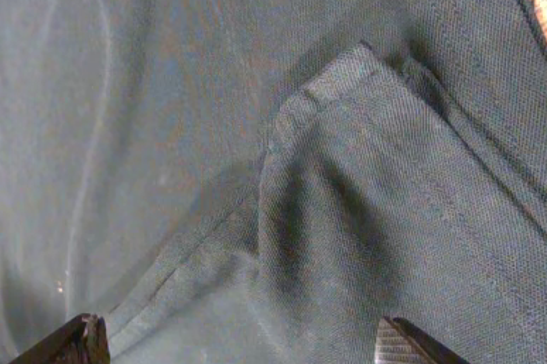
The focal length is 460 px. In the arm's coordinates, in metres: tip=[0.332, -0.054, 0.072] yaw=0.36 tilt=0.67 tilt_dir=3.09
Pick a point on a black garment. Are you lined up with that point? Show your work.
Black garment: pixel (191, 178)
Going straight down, the gripper lands at: (380, 235)
Error right in the picture ≈ -0.091 m
Error up in the picture ≈ 0.009 m
Picture right, in the arm's axes = (cos(yaw), sin(yaw)) = (cos(0.36), sin(0.36)) = (0.936, 0.352)
Picture up, in the arm's axes = (-sin(yaw), cos(yaw)) = (-0.352, 0.936)
Move = error right * picture right + error up * picture up = -0.091 * (0.936, 0.352) + 0.009 * (-0.352, 0.936) = (-0.088, -0.024) m
Target = tip + move = (0.332, -0.054) + (-0.088, -0.024) = (0.244, -0.078) m
Distance to move = sqrt((-0.088)^2 + (-0.024)^2) = 0.091 m
Lined up (within 0.02 m)? 0.091 >= 0.02, so no
